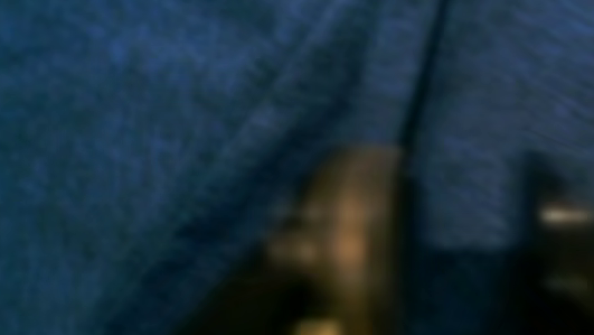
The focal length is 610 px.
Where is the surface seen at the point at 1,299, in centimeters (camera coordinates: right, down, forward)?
(-6.7, 3.2, 16.1)

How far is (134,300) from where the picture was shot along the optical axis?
15.2cm

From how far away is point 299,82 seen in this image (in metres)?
0.133

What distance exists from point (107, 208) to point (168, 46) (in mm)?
39

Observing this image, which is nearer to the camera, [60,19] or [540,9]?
[540,9]

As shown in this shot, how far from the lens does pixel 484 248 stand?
0.372 ft

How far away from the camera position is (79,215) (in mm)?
155

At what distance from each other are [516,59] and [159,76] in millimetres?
78

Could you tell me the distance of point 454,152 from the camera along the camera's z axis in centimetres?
11.6

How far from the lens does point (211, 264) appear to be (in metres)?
0.146

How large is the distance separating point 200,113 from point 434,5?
57mm

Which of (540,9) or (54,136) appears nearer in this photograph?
(540,9)

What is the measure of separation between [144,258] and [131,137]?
1.07 inches

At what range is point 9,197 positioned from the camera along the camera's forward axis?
0.160 metres

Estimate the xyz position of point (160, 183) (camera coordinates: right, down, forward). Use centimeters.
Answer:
(-2.9, 0.4, 14.9)

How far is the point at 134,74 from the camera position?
151 mm

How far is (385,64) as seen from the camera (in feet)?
0.396

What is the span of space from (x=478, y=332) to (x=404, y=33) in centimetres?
5.9

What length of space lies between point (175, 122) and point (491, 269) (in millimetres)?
77

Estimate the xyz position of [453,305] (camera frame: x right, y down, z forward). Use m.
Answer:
(0.030, 0.027, 0.115)
